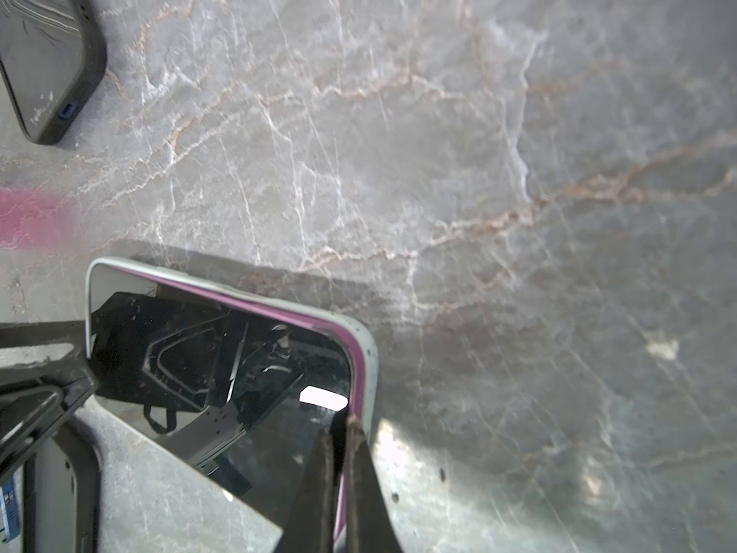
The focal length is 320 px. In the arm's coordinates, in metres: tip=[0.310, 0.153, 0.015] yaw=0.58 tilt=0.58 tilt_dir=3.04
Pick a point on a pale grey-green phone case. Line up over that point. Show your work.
Pale grey-green phone case: pixel (369, 369)
Going straight down, the gripper lands at: (353, 423)
Gap right in the picture ≈ 0.004 m
Gap up in the picture ≈ 0.018 m
Picture right, in the arm's axes = (cos(yaw), sin(yaw)) = (cos(0.58), sin(0.58)) = (0.836, 0.548)
Picture up, in the arm's axes = (-sin(yaw), cos(yaw)) = (-0.548, 0.836)
Move = gap right × picture right + gap up × picture up = 0.004 × (0.836, 0.548) + 0.018 × (-0.548, 0.836) = (-0.007, 0.017) m
Goal = tip + move = (0.310, 0.153) + (-0.007, 0.017) = (0.303, 0.170) m
Distance to move = √((-0.007)² + 0.017²) = 0.018 m
Lined up before the move (within 0.02 m)? 0.018 < 0.02, so yes
